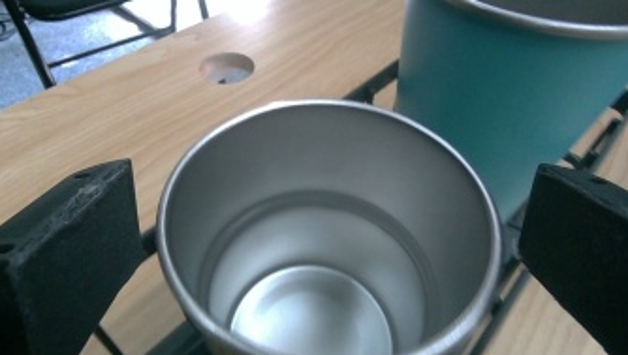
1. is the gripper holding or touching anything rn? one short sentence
It doesn't look like it's gripping anything yet, the fingers are open on either side of a metal cup.
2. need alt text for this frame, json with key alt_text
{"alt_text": "Wrist-camera view looking down into an empty metal cup between two black gripper fingers, with a teal cup behind it and a light wood surface around"}
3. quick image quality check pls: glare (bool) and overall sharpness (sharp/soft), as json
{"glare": true, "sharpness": "soft"}
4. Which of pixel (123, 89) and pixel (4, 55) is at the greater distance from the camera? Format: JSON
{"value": "pixel (4, 55)"}
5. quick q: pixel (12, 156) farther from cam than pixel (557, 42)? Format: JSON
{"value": true}
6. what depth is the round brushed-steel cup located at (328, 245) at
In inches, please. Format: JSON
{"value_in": 6.0}
